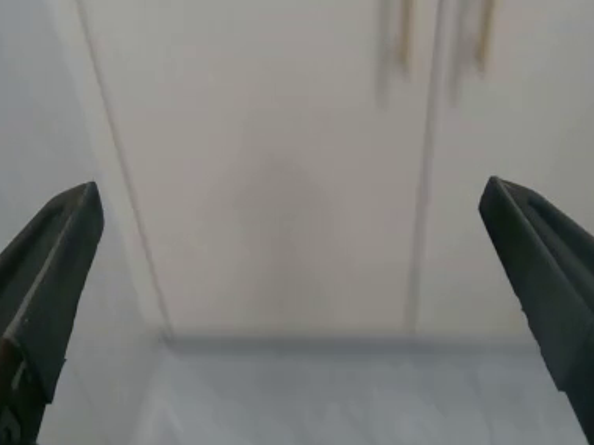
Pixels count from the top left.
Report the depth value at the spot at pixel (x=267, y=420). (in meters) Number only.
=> 0.800
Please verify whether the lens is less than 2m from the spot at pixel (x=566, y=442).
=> yes
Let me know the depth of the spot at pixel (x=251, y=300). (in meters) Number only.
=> 0.795
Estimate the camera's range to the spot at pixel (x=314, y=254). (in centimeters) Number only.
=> 72.8
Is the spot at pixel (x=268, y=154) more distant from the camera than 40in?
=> no
